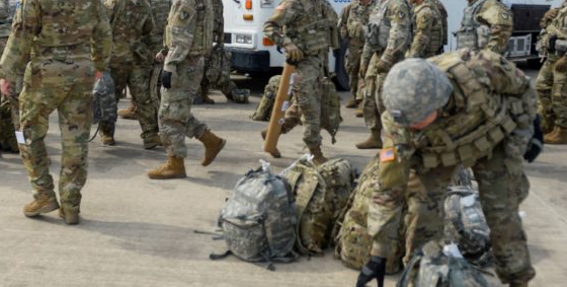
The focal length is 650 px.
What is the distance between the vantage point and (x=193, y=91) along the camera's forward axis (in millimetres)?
5747

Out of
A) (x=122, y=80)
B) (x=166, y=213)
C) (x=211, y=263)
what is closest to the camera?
(x=211, y=263)

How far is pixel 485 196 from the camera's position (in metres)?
3.27

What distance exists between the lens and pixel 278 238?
4059 mm

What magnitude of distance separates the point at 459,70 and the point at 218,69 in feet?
22.2

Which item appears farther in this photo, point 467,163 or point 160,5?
point 160,5

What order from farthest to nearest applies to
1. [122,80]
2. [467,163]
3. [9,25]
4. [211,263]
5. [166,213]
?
1. [122,80]
2. [9,25]
3. [166,213]
4. [211,263]
5. [467,163]

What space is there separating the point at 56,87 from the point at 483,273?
3009mm

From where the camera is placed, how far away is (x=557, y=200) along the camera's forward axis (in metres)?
5.71

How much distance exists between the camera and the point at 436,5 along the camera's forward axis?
7587mm

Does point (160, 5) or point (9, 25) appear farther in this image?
point (160, 5)

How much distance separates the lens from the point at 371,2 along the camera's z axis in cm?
953

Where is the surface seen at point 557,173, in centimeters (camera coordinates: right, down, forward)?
(263, 28, 660)

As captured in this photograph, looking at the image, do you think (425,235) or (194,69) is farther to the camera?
(194,69)

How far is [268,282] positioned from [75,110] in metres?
1.85

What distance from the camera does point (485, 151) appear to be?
2.99 metres

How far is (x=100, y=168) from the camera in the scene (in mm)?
6119

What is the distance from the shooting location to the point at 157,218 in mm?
4828

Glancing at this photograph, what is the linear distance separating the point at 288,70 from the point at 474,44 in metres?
2.08

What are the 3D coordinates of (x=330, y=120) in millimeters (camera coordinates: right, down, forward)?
(449, -229, 6367)

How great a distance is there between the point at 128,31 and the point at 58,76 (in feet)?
8.59

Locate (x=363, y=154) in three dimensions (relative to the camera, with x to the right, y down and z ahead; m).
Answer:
(0.84, 0.11, 7.00)

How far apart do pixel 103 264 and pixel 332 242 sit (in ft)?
4.78
